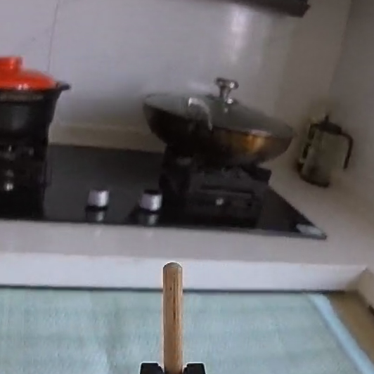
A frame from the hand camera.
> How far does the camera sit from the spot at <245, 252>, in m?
Roughly 0.660 m.
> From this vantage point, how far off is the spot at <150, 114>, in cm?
Roughly 82.2 cm.
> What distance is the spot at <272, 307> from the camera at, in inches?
Roughly 24.6 in.
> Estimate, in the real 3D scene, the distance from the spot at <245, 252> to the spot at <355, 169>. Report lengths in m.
Roughly 0.566 m.
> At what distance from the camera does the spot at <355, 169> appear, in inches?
Roughly 42.4 in.
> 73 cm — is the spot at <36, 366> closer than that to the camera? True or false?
True.
